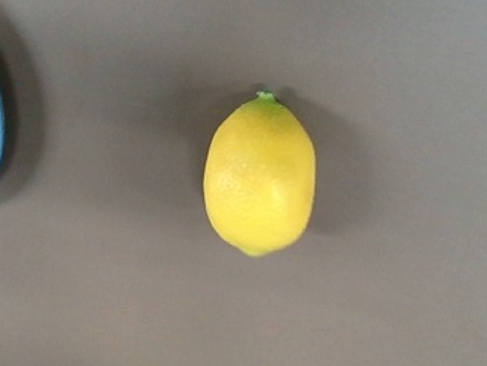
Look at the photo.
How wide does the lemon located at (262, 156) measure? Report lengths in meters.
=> 0.058 m
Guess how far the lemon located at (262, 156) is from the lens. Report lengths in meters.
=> 0.297 m
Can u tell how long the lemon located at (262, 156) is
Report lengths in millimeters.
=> 93 mm
